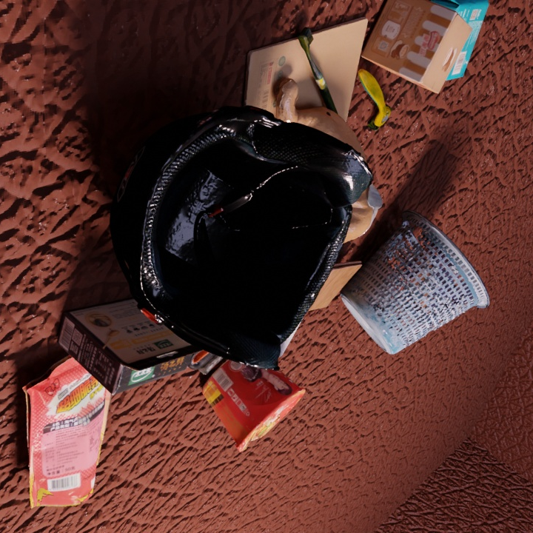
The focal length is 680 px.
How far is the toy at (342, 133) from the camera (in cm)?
85.2
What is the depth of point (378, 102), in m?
0.928
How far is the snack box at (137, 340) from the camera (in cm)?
75.6
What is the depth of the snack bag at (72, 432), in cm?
81.1
